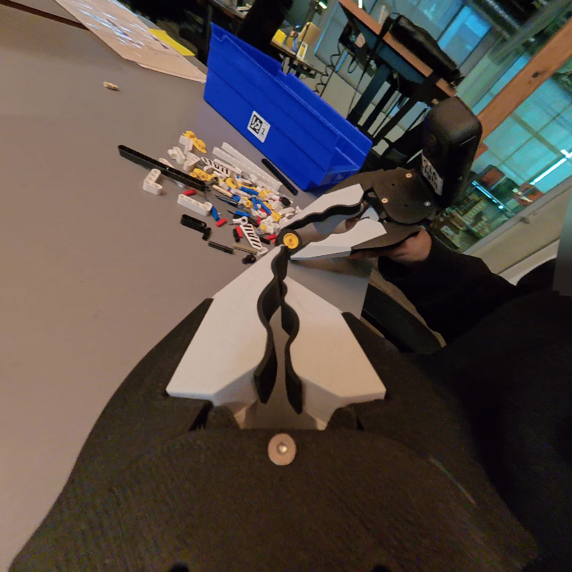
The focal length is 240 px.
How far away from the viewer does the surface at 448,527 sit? roughly 1.6 in
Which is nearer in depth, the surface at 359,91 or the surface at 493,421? the surface at 493,421
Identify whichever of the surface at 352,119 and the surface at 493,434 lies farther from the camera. the surface at 352,119
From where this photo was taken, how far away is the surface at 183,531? roughly 1.6 in
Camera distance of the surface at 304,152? roughly 15.4 in
